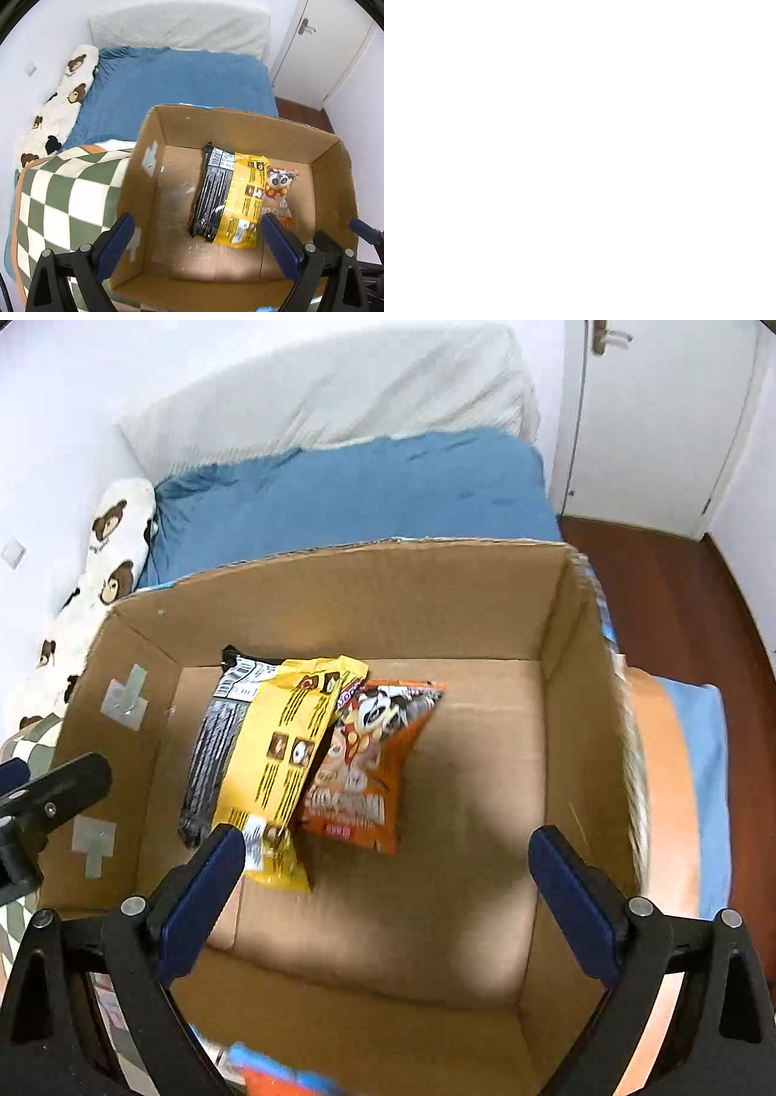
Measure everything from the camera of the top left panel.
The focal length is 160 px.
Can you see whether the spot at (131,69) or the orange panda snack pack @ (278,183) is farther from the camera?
That would be the spot at (131,69).
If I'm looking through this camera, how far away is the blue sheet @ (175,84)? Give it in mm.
880 mm from the camera.
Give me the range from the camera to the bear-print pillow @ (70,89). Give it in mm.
The bear-print pillow @ (70,89) sits about 761 mm away.
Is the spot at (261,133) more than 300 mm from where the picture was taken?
Nope
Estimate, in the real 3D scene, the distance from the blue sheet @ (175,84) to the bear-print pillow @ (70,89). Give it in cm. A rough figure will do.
Somewhere around 70 cm.
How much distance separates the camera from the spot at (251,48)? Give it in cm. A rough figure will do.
Approximately 102 cm.
